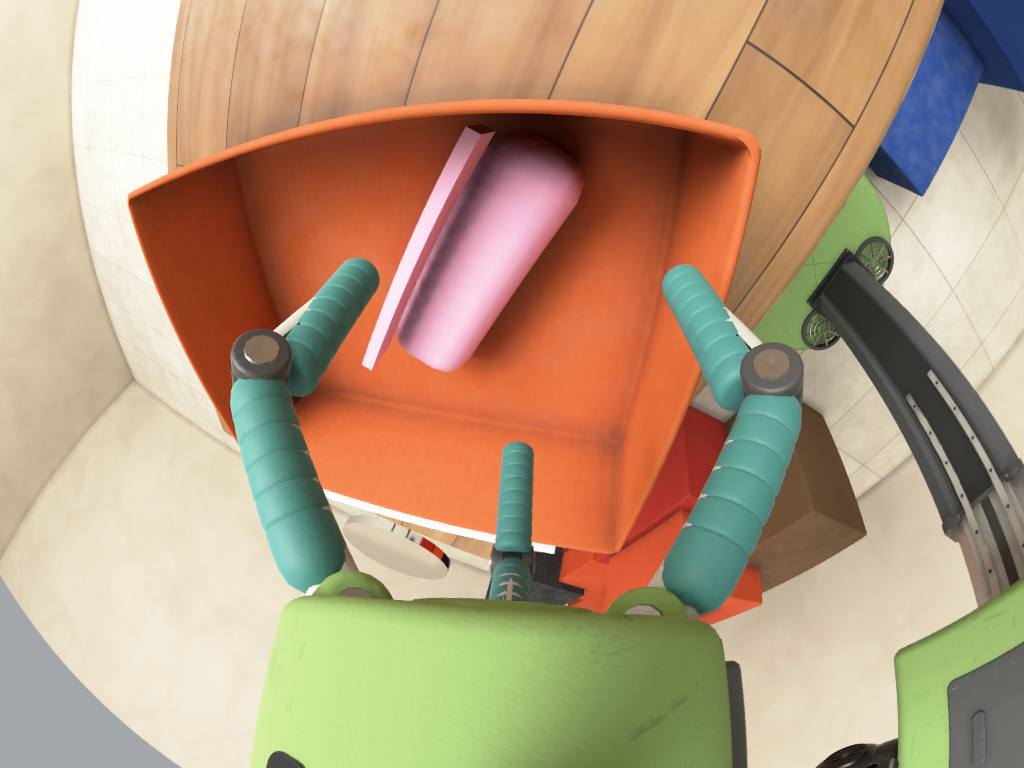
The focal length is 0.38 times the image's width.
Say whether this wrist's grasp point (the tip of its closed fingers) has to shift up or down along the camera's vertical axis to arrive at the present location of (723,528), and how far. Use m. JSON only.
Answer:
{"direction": "down", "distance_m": 0.035}

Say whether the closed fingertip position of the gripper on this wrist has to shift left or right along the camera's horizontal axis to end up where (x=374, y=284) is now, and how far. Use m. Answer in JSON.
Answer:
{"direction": "left", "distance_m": 0.043}

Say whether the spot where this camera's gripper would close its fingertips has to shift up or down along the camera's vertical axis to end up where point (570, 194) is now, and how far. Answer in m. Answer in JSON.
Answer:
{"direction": "up", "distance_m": 0.087}

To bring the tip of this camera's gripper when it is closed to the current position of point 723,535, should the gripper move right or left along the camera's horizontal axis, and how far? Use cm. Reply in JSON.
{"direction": "right", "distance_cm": 3.1}

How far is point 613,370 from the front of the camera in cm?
30.2

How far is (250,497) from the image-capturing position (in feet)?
7.819

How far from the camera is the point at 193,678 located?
1338mm

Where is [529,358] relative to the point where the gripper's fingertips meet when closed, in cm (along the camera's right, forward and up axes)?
(1.2, 18.4, 0.9)

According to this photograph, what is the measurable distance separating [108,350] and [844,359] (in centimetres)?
478.3

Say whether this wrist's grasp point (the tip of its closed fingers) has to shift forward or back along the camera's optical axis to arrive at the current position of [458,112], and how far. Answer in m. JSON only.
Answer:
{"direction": "back", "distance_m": 0.022}

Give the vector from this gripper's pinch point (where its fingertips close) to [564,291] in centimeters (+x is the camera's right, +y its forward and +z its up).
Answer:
(3.5, 13.8, 5.4)

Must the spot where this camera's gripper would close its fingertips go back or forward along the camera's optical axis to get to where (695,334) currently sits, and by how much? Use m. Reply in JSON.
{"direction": "back", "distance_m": 0.044}

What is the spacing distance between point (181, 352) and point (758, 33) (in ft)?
9.616

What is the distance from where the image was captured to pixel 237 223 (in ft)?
0.858

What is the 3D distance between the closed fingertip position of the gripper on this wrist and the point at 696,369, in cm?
8.0

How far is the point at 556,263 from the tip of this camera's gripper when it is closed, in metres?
0.147

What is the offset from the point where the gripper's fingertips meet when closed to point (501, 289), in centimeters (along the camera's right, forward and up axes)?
(-0.9, 9.7, 4.4)

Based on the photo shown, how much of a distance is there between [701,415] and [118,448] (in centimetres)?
411.1

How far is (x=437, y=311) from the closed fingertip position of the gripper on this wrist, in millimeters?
128

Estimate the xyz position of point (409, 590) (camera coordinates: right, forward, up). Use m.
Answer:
(-0.728, 2.413, -1.467)
